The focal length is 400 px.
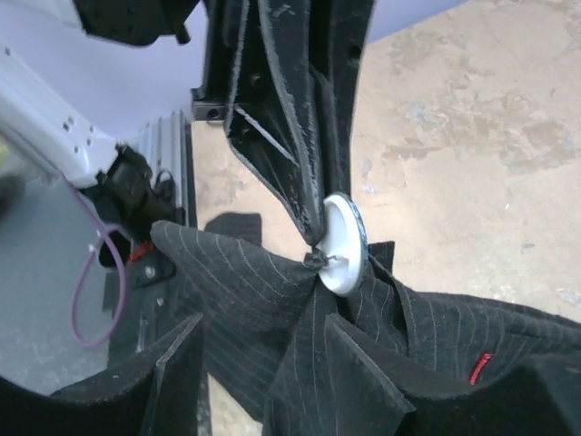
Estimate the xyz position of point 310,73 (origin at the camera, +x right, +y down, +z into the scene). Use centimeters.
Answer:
(0.9, -6.3, 17.2)

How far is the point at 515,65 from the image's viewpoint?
57.5 centimetres

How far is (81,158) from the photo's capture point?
451mm

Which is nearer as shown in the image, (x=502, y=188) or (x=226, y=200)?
(x=502, y=188)

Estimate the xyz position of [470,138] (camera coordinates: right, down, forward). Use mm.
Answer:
(233, -103, 523)

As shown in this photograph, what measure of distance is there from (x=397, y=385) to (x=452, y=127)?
53.2 centimetres

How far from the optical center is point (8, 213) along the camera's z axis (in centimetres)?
77.6

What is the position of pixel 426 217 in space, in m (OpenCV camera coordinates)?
(0.160, 0.000, 0.473)

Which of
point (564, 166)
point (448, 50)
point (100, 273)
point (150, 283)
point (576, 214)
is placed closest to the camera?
point (576, 214)

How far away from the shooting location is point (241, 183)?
615 mm

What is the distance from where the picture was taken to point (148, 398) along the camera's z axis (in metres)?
0.070

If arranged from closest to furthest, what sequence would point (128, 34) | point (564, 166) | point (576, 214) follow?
point (128, 34)
point (576, 214)
point (564, 166)

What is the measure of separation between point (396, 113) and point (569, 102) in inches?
8.34

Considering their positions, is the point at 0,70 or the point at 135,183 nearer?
the point at 0,70

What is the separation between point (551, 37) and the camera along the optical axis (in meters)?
0.585

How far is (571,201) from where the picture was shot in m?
0.430

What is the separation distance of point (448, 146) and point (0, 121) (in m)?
0.533

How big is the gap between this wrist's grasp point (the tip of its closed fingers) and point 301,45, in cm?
11.2

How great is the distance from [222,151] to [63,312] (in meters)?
0.356

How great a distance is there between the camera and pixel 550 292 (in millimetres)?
382

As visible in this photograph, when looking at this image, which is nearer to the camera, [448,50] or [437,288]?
[437,288]

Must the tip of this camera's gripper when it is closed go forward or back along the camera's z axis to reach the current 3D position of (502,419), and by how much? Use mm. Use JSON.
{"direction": "back", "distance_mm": 103}

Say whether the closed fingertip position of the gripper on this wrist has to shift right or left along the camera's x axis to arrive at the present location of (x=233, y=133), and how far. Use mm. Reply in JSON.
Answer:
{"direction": "left", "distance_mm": 21}

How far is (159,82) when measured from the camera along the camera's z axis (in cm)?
73.8

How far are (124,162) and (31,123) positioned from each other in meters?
0.113

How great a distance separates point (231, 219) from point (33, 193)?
0.516 metres

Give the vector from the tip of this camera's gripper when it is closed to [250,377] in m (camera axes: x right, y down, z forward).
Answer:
(-0.033, 0.130, 0.266)
